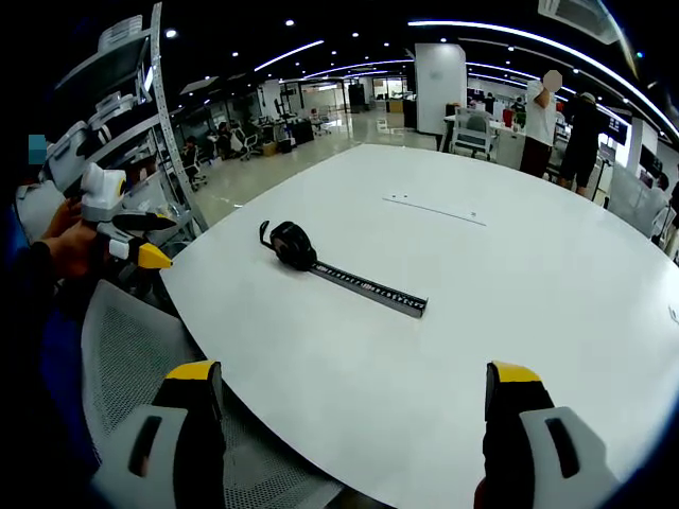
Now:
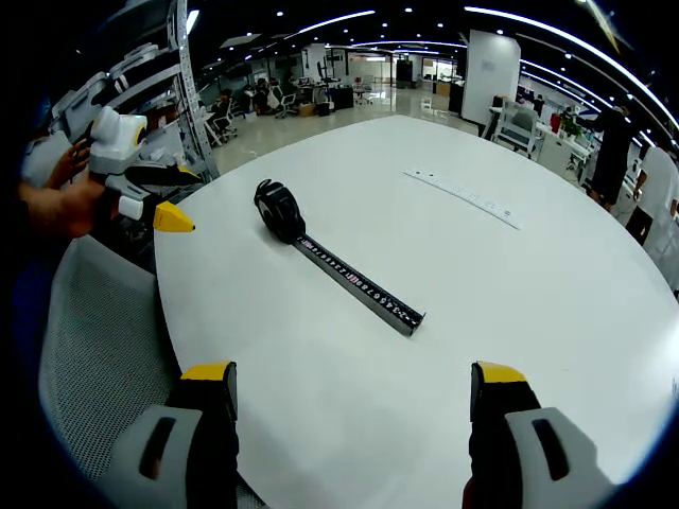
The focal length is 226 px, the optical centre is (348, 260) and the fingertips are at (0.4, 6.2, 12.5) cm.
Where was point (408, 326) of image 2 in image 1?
[419, 310]
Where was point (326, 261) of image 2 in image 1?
[341, 278]
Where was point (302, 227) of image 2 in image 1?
[314, 255]
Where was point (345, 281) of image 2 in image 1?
[361, 290]
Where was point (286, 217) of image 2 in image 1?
[302, 249]
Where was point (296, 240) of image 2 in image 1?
[311, 266]
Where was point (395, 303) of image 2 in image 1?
[403, 297]
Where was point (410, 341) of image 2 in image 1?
[419, 323]
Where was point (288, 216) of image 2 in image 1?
[303, 248]
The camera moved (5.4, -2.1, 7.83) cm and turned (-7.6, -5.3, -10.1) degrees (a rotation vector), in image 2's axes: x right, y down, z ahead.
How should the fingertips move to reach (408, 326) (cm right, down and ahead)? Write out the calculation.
Match in image 1: (419, 310)
Lens distortion: small
Without the rotation = (419, 310) rotated by (7.6, 5.3, 10.1) degrees = (433, 294)
Shift in y = 294 − 326 = -32 px
Pixels from centre = 294 − 260 = 34 px
Depth = (focal length × move down − pixels from centre × move ahead) / shift = (226 × (-2.1) − 34 × 7.83) / (-32) = (-474.6 − 266.22) / (-32) = -740.82 / (-32) = 23.2 cm
Right of the camera ≈ 6.6 cm
Down from the camera ≈ 7.2 cm
Offset = (right, down, depth) − fingertips = (6.6, 7.2, 23.2) − (0.4, 6.2, 12.5) = (6.2, 1.0, 10.7) cm
Would closing now pinch that exact spot? no
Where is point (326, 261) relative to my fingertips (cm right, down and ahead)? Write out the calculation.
Match in image 1: (341, 278)
Lens distortion: small
Without the rotation = (341, 278) rotated by (7.6, 5.3, 10.1) degrees = (361, 248)
Shift in x = 361 − 326 = 35 px
Pixels from centre = 361 − 348 = 13 px
Depth = (focal length × move right − pixels from centre × move ahead) / shift = (226 × 5.4 − 13 × 7.83) / 35 = (1220.4 − 101.79) / 35 = 1118.61 / 35 = 32.0 cm
Right of the camera = (x − centre x) × depth / focal length = (326 − 348) × 32.0 / 226 = -3.1 cm
Down from the camera = (y − centre y) × depth / focal length = (261 − 260) × 32.0 / 226 = 0.1 cm
Offset = (right, down, depth) − fingertips = (-3.1, 0.1, 32.0) − (0.4, 6.2, 12.5) = (-3.5, -6.1, 19.5) cm
Would closing now pinch that exact spot? no
